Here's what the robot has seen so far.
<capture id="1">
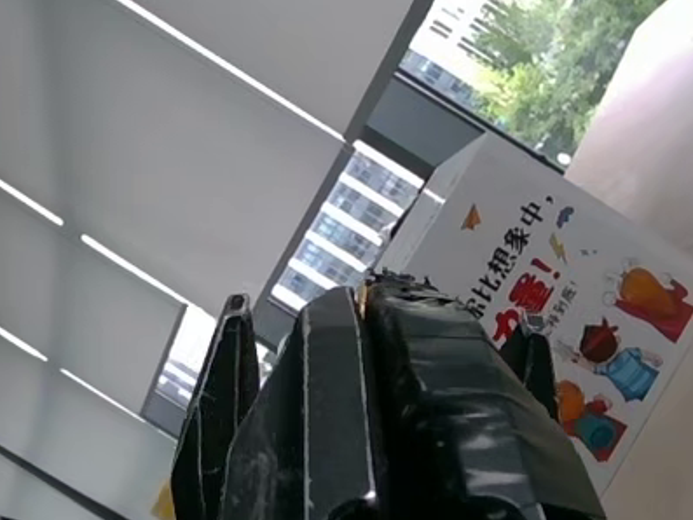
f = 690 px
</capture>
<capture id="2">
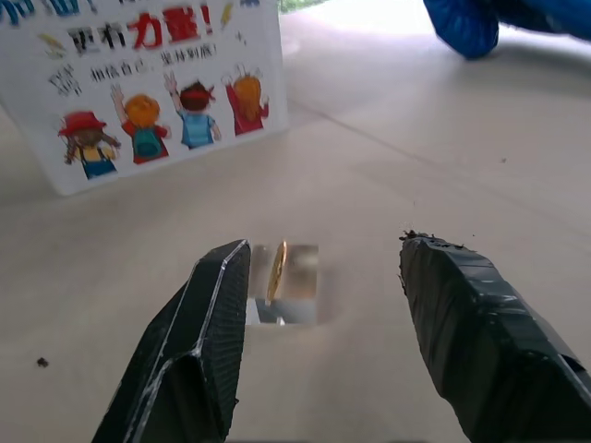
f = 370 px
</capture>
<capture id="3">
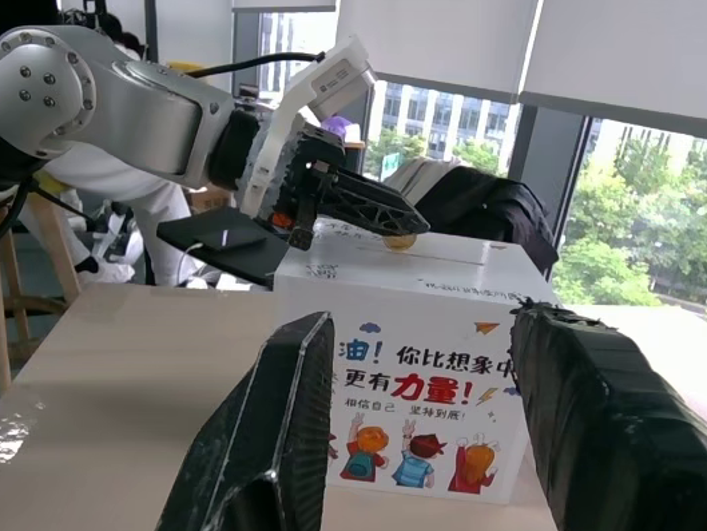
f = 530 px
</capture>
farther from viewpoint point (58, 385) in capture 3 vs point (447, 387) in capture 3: point (58, 385) in capture 3
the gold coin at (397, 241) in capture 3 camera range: 35.2 cm
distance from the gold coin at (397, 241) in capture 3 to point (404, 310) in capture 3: 7.2 cm
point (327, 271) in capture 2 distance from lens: 16.5 cm
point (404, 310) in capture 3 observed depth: 29.3 cm
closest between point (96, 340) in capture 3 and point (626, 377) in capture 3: point (626, 377) in capture 3
